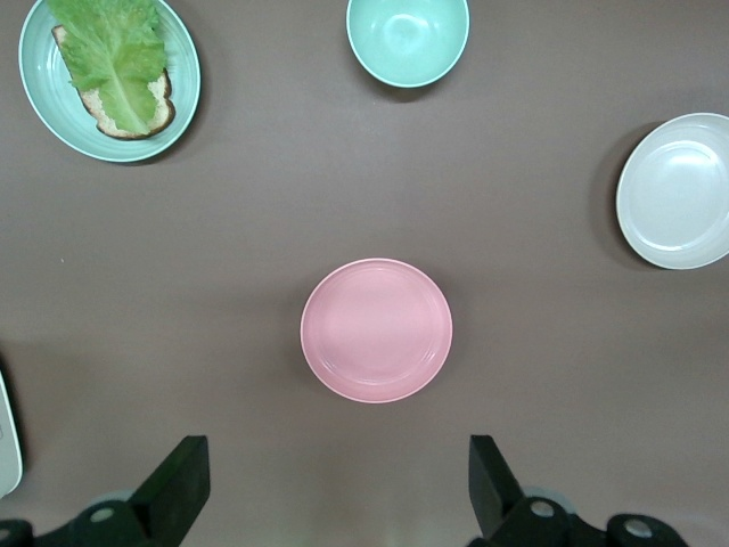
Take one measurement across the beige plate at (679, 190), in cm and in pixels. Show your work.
Real size ~ 18.9 cm
Opposite edges: (672, 120), (672, 269)
Apparent size = 269 - 120 = 149 px
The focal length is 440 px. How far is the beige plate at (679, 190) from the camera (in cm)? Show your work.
Distance = focal length * real size / apparent size = 440 * 18.9 / 149 = 55.8 cm
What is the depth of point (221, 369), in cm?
60.2
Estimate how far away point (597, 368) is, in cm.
62.1
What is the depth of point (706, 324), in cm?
61.4
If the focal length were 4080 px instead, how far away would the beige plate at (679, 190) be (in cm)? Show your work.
Distance = focal length * real size / apparent size = 4080 * 18.9 / 149 = 517.5 cm
